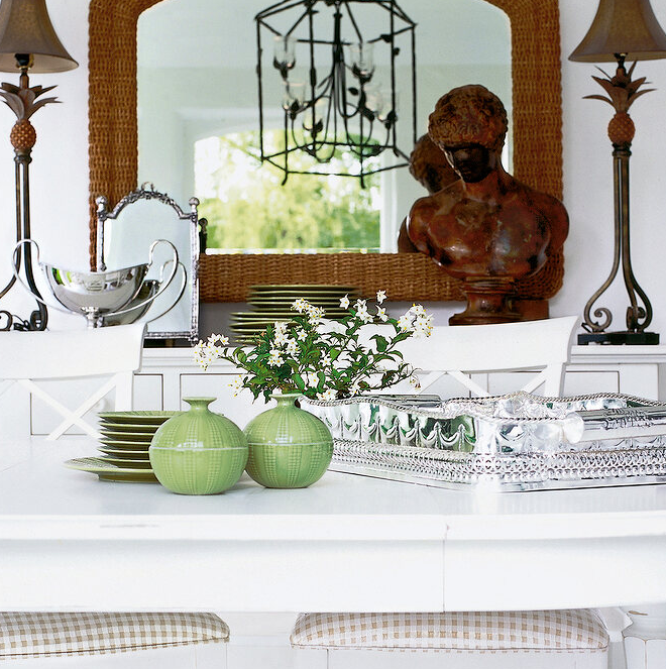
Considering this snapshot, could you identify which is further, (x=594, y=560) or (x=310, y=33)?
(x=310, y=33)

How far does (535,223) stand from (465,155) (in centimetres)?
24

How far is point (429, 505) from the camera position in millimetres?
1257

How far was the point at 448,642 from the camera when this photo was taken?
1737 mm

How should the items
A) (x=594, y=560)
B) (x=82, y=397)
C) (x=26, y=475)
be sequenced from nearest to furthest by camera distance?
(x=594, y=560) → (x=26, y=475) → (x=82, y=397)

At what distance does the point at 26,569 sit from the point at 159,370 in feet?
5.23

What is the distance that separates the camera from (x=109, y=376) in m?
2.72

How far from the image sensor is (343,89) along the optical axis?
3.13 m

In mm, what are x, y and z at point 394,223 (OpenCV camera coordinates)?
(162, -294, 3117)

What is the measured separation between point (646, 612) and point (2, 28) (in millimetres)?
2007

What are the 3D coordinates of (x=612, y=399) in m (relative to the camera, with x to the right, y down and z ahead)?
(0.36, 0.08, 1.50)

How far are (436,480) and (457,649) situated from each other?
0.43 metres

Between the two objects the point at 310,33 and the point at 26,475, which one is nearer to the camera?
the point at 26,475

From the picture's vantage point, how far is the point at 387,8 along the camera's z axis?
3161mm

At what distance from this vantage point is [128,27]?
313cm

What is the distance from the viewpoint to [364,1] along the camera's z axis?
3167mm

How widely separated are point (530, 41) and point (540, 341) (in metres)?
1.12

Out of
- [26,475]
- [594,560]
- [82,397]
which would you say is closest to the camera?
[594,560]

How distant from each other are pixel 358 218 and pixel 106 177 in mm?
673

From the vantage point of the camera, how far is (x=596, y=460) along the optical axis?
4.58 feet

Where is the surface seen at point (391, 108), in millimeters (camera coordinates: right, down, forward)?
(154, -599, 3133)

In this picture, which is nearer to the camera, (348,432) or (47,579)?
(47,579)

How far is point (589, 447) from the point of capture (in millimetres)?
1392
